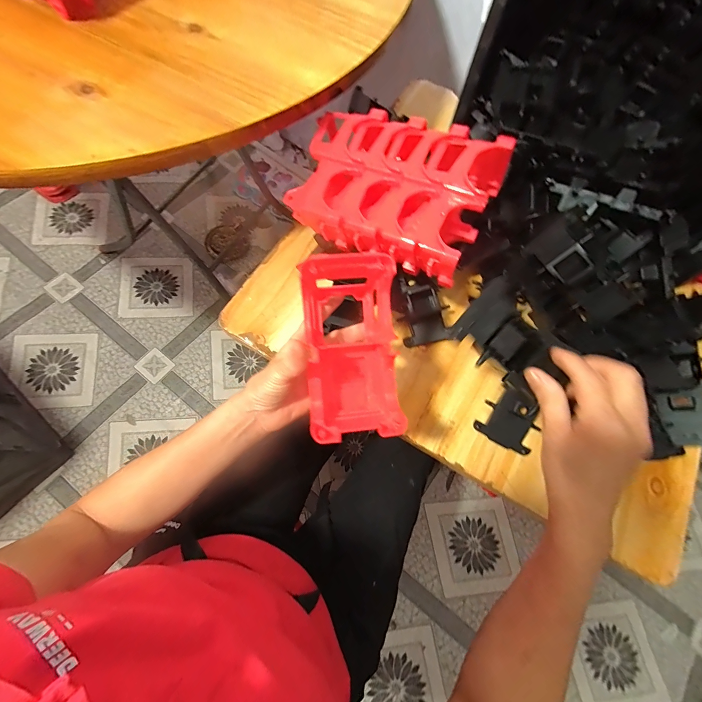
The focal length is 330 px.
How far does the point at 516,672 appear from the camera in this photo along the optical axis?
0.834 feet

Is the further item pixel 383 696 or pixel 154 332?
pixel 154 332

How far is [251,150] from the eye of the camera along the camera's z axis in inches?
47.11

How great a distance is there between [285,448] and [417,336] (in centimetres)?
26.9

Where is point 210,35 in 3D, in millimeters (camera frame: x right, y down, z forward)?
(-160, -360, 372)

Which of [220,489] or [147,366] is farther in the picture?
[147,366]

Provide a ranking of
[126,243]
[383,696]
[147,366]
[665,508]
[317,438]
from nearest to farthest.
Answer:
[317,438] < [665,508] < [383,696] < [147,366] < [126,243]

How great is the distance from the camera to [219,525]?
0.454 meters

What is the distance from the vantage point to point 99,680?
0.168 meters

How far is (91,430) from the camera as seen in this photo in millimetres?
880

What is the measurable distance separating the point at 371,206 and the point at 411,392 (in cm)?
23.8

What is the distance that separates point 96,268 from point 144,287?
170mm

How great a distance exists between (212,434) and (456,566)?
81.4cm

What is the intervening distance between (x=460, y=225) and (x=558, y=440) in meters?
0.272

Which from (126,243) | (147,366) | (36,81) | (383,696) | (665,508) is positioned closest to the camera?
(36,81)

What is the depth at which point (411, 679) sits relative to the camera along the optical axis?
74.9cm

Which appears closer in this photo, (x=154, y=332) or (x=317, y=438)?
(x=317, y=438)

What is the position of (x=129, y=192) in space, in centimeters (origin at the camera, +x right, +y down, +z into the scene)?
(-52.0, -37.1, 76.2)

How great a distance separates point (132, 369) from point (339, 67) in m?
0.928

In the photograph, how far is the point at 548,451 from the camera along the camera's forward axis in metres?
0.252

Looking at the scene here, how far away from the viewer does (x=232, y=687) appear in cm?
19.9

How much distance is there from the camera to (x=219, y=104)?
1.122 ft

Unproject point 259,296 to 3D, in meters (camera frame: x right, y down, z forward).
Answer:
(-0.132, -0.079, 0.471)
